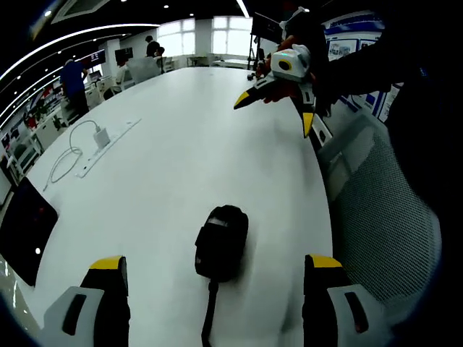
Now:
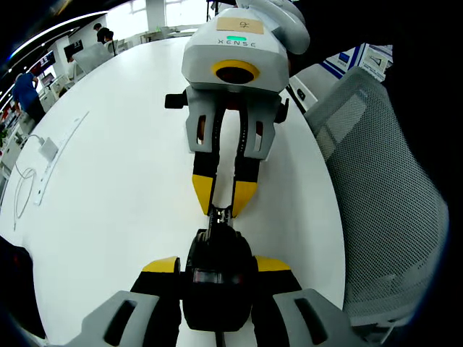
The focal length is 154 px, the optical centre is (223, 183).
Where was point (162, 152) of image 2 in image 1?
[199, 164]
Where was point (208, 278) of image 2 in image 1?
[218, 222]
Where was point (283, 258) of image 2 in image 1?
[274, 253]
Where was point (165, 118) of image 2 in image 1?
[205, 139]
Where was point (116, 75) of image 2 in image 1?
[164, 93]
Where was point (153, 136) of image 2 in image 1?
[194, 151]
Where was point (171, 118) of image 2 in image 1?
[210, 140]
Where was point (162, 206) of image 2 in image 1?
[193, 198]
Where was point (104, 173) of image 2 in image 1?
[150, 168]
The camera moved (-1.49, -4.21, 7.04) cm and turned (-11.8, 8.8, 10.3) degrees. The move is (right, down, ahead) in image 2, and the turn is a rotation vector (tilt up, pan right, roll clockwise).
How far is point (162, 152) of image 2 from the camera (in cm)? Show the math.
In image 1: (199, 164)
Lens distortion: too large to triangulate
Depth by eye ≈ 21.8 cm
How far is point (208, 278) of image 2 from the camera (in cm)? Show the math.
In image 1: (218, 222)
Lens distortion: too large to triangulate
Depth by eye ≈ 7.4 cm
